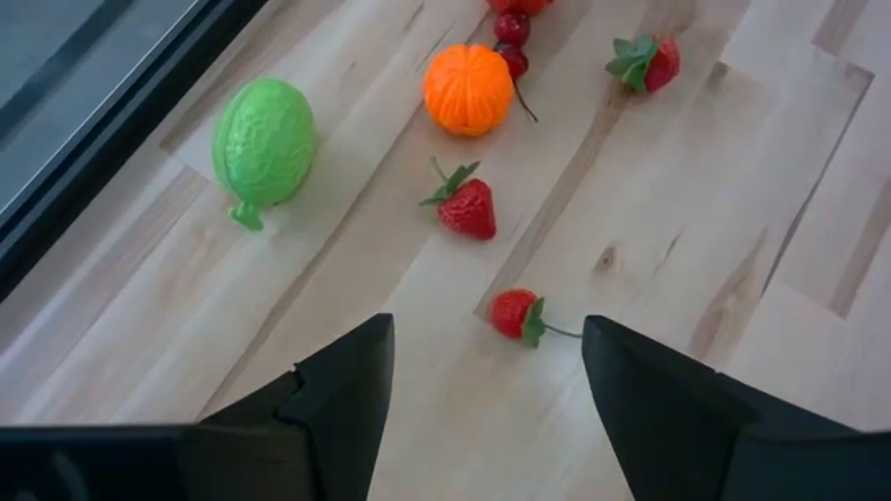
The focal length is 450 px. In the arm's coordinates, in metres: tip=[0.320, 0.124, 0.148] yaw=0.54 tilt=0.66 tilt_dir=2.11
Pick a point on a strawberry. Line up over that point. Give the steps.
Strawberry: pixel (462, 199)
Where the gripper would land: (470, 371)
Gap right in the image ≈ -0.003 m
Gap up in the image ≈ 0.086 m
Image right, in the arm's axes = (cos(yaw), sin(yaw)) = (cos(0.54), sin(0.54)) = (0.858, 0.514)
Image up, in the arm's axes = (-sin(yaw), cos(yaw)) = (-0.514, 0.858)
Move = gap right × image right + gap up × image up = -0.003 × (0.858, 0.514) + 0.086 × (-0.514, 0.858) = (-0.047, 0.072) m
Goal = tip + move = (0.320, 0.124) + (-0.047, 0.072) = (0.273, 0.196) m
Distance to move = √((-0.047)² + 0.072²) = 0.086 m
Lined up to begin with (within 0.02 m)? 0.086 ≥ 0.02, so no
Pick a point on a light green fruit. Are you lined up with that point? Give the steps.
Light green fruit: pixel (265, 134)
Where the gripper would land: (470, 371)
Gap right in the image ≈ -0.106 m
Gap up in the image ≈ 0.116 m
Image right, in the arm's axes = (cos(yaw), sin(yaw)) = (cos(0.54), sin(0.54)) = (0.858, 0.514)
Image up, in the arm's axes = (-sin(yaw), cos(yaw)) = (-0.514, 0.858)
Move = gap right × image right + gap up × image up = -0.106 × (0.858, 0.514) + 0.116 × (-0.514, 0.858) = (-0.151, 0.045) m
Goal = tip + move = (0.320, 0.124) + (-0.151, 0.045) = (0.169, 0.169) m
Distance to move = √((-0.151)² + 0.045²) = 0.158 m
Lined up (within 0.02 m)? 0.158 ≥ 0.02, so no
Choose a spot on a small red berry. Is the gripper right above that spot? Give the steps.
Small red berry: pixel (511, 22)
Where the gripper would land: (470, 371)
Gap right in the image ≈ 0.029 m
Gap up in the image ≈ 0.205 m
Image right, in the arm's axes = (cos(yaw), sin(yaw)) = (cos(0.54), sin(0.54)) = (0.858, 0.514)
Image up, in the arm's axes = (-sin(yaw), cos(yaw)) = (-0.514, 0.858)
Move = gap right × image right + gap up × image up = 0.029 × (0.858, 0.514) + 0.205 × (-0.514, 0.858) = (-0.080, 0.191) m
Goal = tip + move = (0.320, 0.124) + (-0.080, 0.191) = (0.240, 0.315) m
Distance to move = √((-0.080)² + 0.191²) = 0.207 m
Lined up (within 0.02 m)? 0.207 ≥ 0.02, so no
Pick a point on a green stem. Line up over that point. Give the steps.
Green stem: pixel (558, 331)
Where the gripper would land: (470, 371)
Gap right in the image ≈ 0.050 m
Gap up in the image ≈ 0.020 m
Image right, in the arm's axes = (cos(yaw), sin(yaw)) = (cos(0.54), sin(0.54)) = (0.858, 0.514)
Image up, in the arm's axes = (-sin(yaw), cos(yaw)) = (-0.514, 0.858)
Move = gap right × image right + gap up × image up = 0.050 × (0.858, 0.514) + 0.020 × (-0.514, 0.858) = (0.033, 0.043) m
Goal = tip + move = (0.320, 0.124) + (0.033, 0.043) = (0.353, 0.167) m
Distance to move = √(0.033² + 0.043²) = 0.054 m
Lined up to begin with (within 0.02 m)? 0.054 ≥ 0.02, so no
